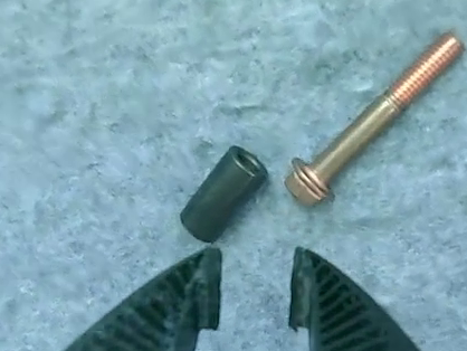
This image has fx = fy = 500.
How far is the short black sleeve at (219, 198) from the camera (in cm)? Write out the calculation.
Actual size ≈ 3.8 cm
Endpoints: (191, 234), (254, 156)
Apparent size = √((254 − 191)² + (234 − 156)²) = 100 px
Distance = focal length × actual size ÷ apparent size = 500 × 3.8 ÷ 100 = 19.0 cm
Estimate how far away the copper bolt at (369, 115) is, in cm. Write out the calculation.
Actual size ≈ 7.3 cm
Endpoints: (293, 196), (447, 33)
Apparent size = √((447 − 293)² + (196 − 33)²) = 224 px
Distance = focal length × actual size ÷ apparent size = 500 × 7.3 ÷ 224 = 16.3 cm
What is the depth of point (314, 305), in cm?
10.7
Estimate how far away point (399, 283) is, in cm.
19.1
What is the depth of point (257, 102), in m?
0.184
